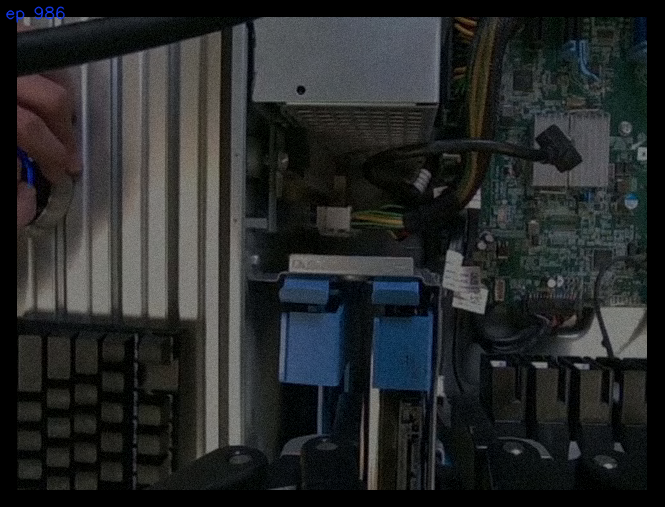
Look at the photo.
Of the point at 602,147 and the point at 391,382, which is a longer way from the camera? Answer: point at 602,147
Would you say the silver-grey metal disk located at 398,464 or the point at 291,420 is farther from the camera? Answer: point at 291,420
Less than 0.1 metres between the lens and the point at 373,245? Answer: No.
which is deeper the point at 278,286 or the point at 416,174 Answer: point at 416,174
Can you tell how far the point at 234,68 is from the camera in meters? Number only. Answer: 0.17
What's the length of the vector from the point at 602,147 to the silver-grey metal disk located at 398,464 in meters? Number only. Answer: 0.22
